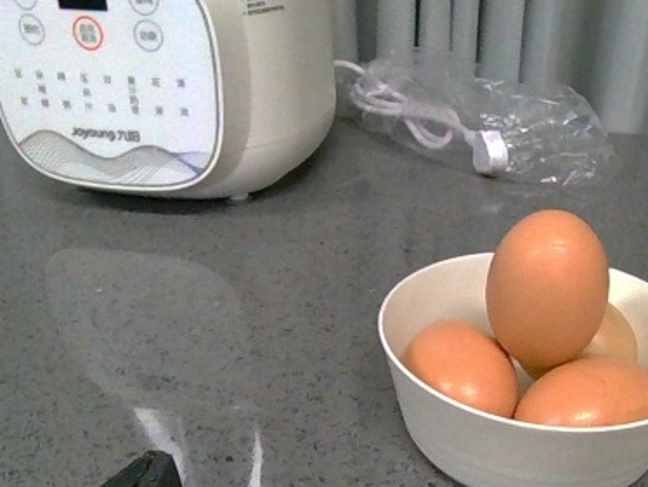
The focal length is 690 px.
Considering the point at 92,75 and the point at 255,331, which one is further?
the point at 92,75

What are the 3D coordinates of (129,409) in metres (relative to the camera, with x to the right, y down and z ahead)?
(-0.079, 0.068, 0.284)

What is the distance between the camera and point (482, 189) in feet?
1.667

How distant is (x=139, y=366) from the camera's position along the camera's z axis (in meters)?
0.313

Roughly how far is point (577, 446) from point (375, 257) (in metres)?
0.223

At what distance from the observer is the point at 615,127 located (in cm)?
65.0

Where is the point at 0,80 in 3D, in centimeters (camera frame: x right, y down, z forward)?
(-19.4, -9.7, 44.8)

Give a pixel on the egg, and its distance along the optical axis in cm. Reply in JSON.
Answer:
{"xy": [550, 290], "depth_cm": 22.2}

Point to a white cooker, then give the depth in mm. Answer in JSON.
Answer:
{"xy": [146, 51], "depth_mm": 413}

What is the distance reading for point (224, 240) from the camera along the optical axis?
0.434 metres

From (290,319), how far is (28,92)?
0.228 metres

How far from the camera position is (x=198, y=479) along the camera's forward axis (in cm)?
24.5

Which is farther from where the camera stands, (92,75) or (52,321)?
(92,75)

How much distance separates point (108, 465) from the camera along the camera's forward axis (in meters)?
0.254

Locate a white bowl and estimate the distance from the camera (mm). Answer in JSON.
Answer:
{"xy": [529, 451], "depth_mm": 200}

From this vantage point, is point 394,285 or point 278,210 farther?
point 278,210

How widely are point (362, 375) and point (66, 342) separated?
0.142 m

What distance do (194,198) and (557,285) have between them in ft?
0.977

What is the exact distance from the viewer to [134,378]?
0.304 metres

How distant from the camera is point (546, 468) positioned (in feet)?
0.667
